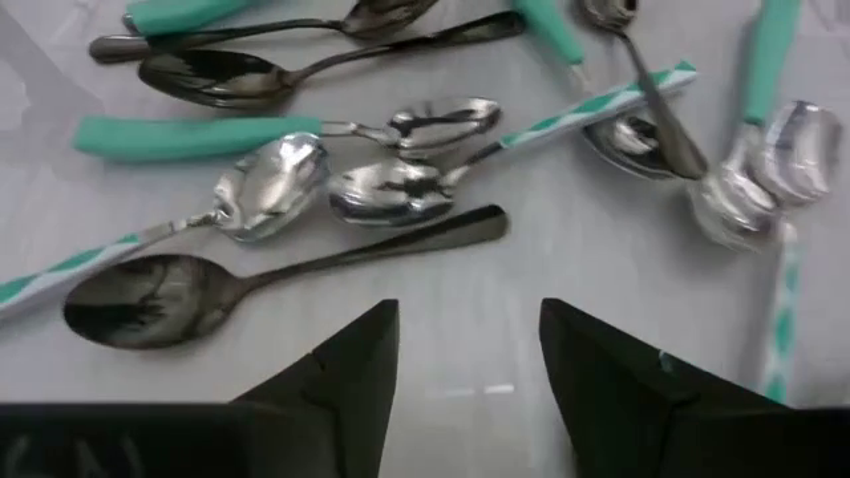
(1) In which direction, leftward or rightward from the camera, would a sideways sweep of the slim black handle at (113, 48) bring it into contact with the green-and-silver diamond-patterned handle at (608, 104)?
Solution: rightward
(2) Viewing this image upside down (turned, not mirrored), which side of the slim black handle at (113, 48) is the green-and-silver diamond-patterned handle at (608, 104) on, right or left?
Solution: left
